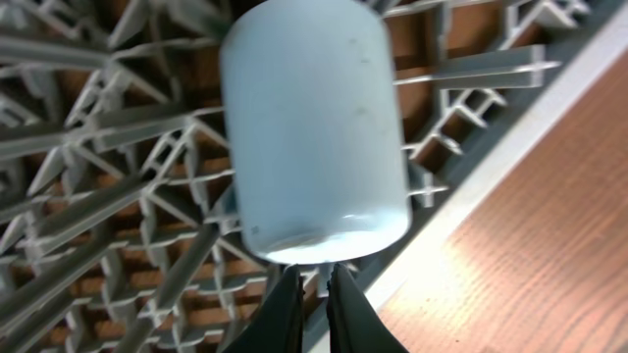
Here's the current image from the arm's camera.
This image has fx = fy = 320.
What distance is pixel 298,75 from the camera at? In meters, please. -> Close to 0.103 meters.
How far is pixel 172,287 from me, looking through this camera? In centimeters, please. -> It's roughly 14.4 centimeters from the lens.
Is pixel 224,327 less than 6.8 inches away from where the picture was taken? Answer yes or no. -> No
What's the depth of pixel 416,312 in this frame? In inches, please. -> I'd estimate 9.2 inches.
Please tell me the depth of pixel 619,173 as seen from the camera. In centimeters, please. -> It's about 20.6 centimeters away.
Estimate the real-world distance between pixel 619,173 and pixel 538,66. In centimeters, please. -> 17.0 centimeters
